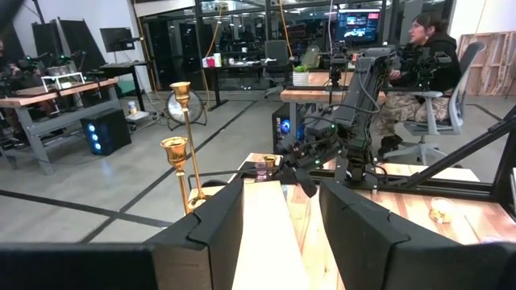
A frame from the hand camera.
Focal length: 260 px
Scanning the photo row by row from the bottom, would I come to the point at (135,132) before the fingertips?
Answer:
no
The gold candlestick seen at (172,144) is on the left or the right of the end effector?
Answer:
left
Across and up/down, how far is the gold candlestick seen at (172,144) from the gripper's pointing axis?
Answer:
0.116 m left, 0.049 m down
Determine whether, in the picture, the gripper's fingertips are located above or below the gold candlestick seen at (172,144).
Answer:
below
